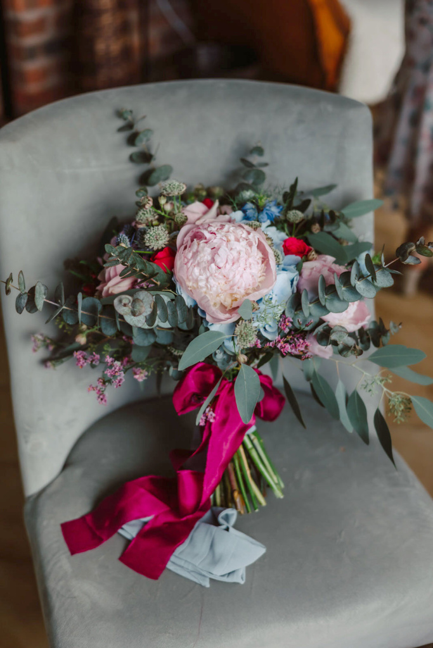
Query: How wide is the green leaf near (246, 392) where the fingers would close on it? Round it.
Result: About 3 cm.
Query: what depth is the green leaf near (246, 392) at
Round it.
Result: About 93 cm.
Query: the pink peony near (223, 267), width
Round it.
Result: About 11 cm.
Query: What's the physical length of the green leaf near (246, 392)? Round it.
Result: About 6 cm.
Query: Please estimate how far the green leaf near (246, 392) lies from the bundled green stems near (248, 478). Round it.
Result: About 19 cm.
Query: How far off is the pink flower cluster near (292, 345) from whoever took this picture? Round it.
Result: About 93 cm.
